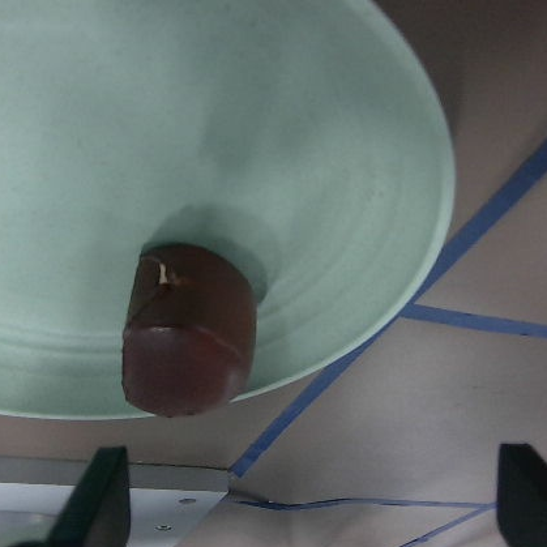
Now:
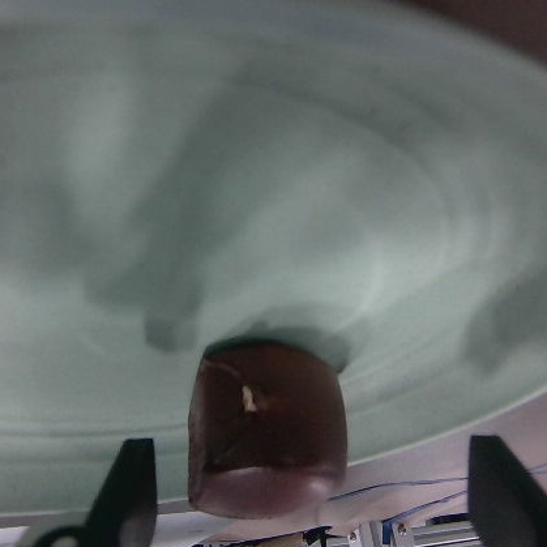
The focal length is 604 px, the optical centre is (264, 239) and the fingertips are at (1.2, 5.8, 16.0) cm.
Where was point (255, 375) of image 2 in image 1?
[174, 262]
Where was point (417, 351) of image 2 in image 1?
[321, 277]
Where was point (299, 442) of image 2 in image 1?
[203, 313]
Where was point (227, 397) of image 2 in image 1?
[150, 278]
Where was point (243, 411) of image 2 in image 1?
[158, 283]
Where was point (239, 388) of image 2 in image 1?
[157, 266]
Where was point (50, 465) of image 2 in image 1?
[16, 372]
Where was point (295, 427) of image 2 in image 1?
[201, 300]
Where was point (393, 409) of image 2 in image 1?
[307, 332]
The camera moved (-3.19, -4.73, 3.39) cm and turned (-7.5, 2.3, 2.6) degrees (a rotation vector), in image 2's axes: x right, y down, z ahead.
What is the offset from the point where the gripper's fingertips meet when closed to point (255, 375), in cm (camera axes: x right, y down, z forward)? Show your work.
Same point in image 1: (174, 262)
Lens distortion: small
With the camera's turn undone = (174, 262) rotated by (7.5, -2.3, -2.6) degrees = (148, 187)
Shift in y = 187 - 375 = -188 px
Pixels from centre = 187 - 239 = -52 px
Depth = (focal length · move down - pixels from centre · move ahead) / shift = (604 · (-4.73) - (-52) · 3.39) / (-188) = (-2856.92 - (-176.28)) / (-188) = -2680.64 / (-188) = 14.3 cm
Right of the camera = (x - centre x) · depth / focal length = (255 - 264) · 14.3 / 604 = -0.2 cm
Down from the camera = (y - centre y) · depth / focal length = (375 - 239) · 14.3 / 604 = 3.2 cm
From the fingertips = (right, down, depth) - fingertips = (-0.2, 3.2, 14.3) - (1.2, 5.8, 16.0) = (-1.4, -2.6, -1.7) cm
Between the fingers? no
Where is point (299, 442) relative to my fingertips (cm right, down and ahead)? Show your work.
Same point in image 1: (203, 313)
Lens distortion: small
With the camera's turn undone = (203, 313) rotated by (7.5, -2.3, -2.6) degrees = (181, 237)
Shift in y = 237 - 442 = -205 px
Pixels from centre = 237 - 239 = -2 px
Depth = (focal length · move down - pixels from centre · move ahead) / shift = (604 · (-4.73) - (-2) · 3.39) / (-205) = (-2856.92 - (-6.78)) / (-205) = -2850.14 / (-205) = 13.9 cm
Right of the camera = (x - centre x) · depth / focal length = (299 - 264) · 13.9 / 604 = 0.8 cm
Down from the camera = (y - centre y) · depth / focal length = (442 - 239) · 13.9 / 604 = 4.7 cm
From the fingertips = (right, down, depth) - fingertips = (0.8, 4.7, 13.9) - (1.2, 5.8, 16.0) = (-0.4, -1.1, -2.1) cm
Between the fingers? maybe
